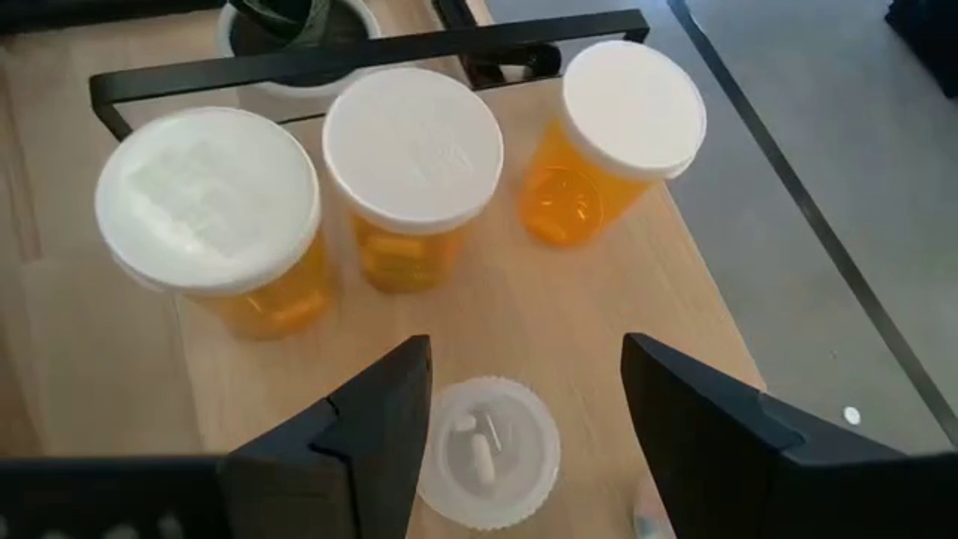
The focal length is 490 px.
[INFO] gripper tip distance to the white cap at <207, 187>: 0.081 metres
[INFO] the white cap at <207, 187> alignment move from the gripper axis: 0.072 metres left and 0.035 metres up
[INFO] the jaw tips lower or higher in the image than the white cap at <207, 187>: lower
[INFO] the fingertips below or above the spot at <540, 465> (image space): above
